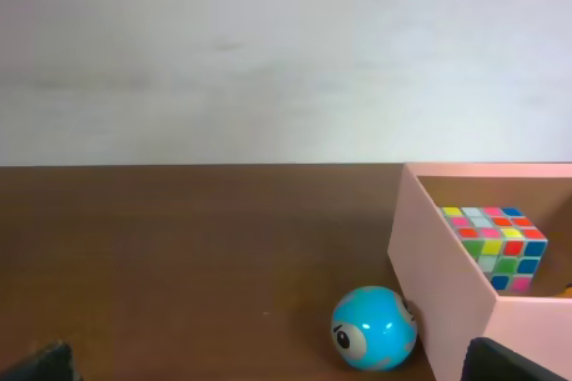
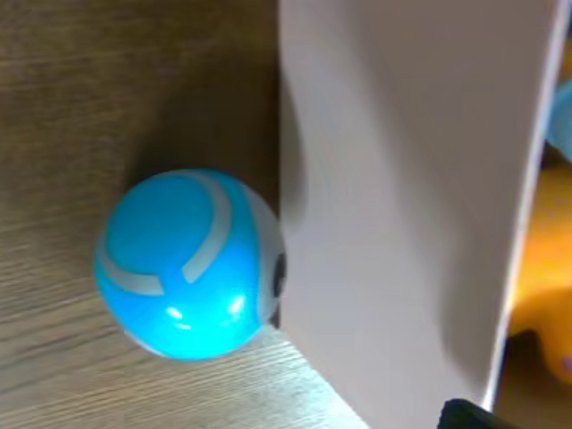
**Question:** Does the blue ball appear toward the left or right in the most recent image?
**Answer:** left

